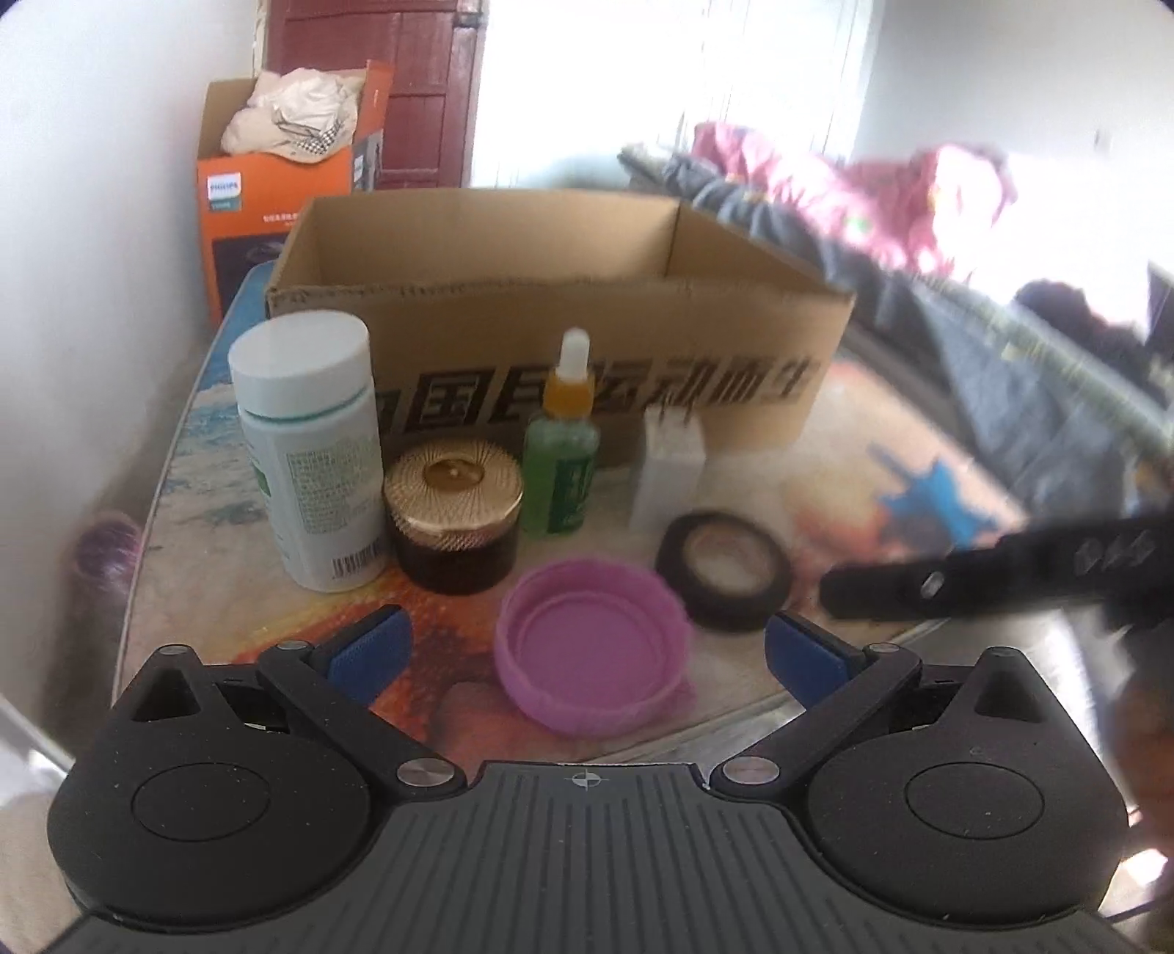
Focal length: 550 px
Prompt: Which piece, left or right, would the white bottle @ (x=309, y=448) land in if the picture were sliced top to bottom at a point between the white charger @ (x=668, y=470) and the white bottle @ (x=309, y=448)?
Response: Left.

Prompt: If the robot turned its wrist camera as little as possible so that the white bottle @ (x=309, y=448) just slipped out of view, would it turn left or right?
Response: Right.

